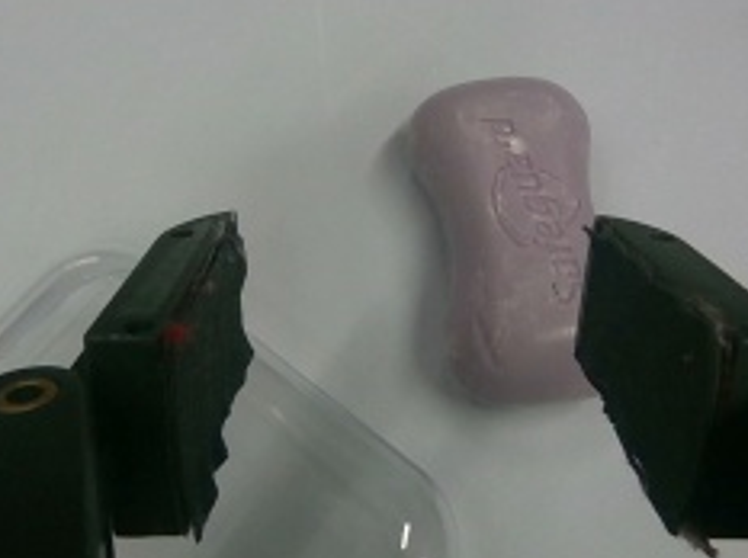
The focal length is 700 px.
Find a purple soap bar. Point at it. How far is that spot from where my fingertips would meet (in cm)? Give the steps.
Where the fingertips would meet: at (409, 293), depth ≈ 11.4 cm
Purple soap bar: at (499, 129), depth ≈ 18.7 cm
Forward = object depth - fingertip depth = 18.7 - 11.4 = 7.3 cm
Right of the fingertips ≈ 3.0 cm
Down from the fingertips ≈ -3.9 cm
Distance = √(forward² + right² + down²) = √(7.3² + 3.0² + (-3.9)²) = 8.8 cm
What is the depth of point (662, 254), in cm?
8.9
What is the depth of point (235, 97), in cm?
22.9
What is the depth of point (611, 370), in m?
0.092
